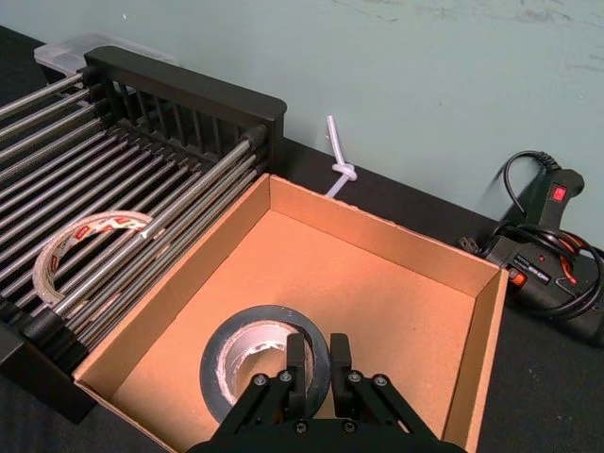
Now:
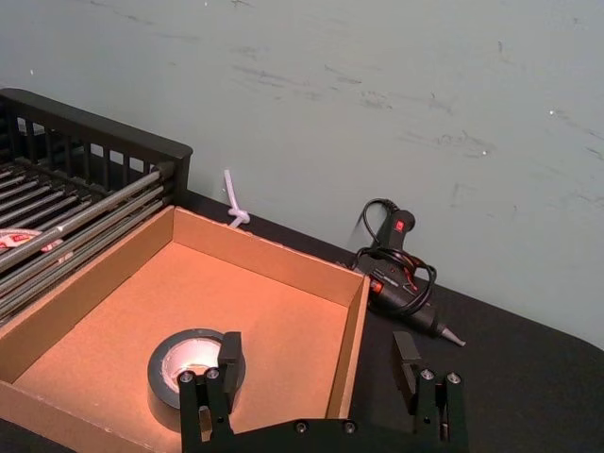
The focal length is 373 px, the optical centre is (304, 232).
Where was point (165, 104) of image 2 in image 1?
[256, 40]
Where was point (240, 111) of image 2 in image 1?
[343, 43]
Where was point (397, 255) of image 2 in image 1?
[551, 238]
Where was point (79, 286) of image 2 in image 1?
[174, 282]
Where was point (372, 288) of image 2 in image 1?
[511, 280]
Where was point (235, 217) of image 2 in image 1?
[340, 174]
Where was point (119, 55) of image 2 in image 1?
out of view
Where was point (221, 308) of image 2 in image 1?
[322, 297]
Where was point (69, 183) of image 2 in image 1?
[167, 146]
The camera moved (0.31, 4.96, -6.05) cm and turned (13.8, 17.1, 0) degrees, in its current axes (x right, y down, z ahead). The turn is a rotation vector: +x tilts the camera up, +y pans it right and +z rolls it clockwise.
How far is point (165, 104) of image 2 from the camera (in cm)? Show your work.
Same point in image 1: (256, 40)
Lens distortion: small
With the camera's turn undone = (256, 40) rotated by (-13.8, -17.1, 0) degrees = (144, 133)
Shift in y = 133 - 104 = 29 px
Pixels from centre = 133 - 232 = -99 px
Depth = (focal length * move down - pixels from centre * move ahead) / shift = (373 * 4.96 - (-99) * (-6.05)) / 29 = (1850.08 - 598.95) / 29 = 1251.13 / 29 = 43.1 cm
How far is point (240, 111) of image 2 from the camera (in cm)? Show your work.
Same point in image 1: (343, 43)
Lens distortion: small
With the camera's turn undone = (343, 43) rotated by (-13.8, -17.1, 0) degrees = (232, 144)
Shift in y = 144 - 111 = 33 px
Pixels from centre = 144 - 232 = -88 px
Depth = (focal length * move down - pixels from centre * move ahead) / shift = (373 * 4.96 - (-88) * (-6.05)) / 33 = (1850.08 - 532.4) / 33 = 1317.68 / 33 = 39.9 cm
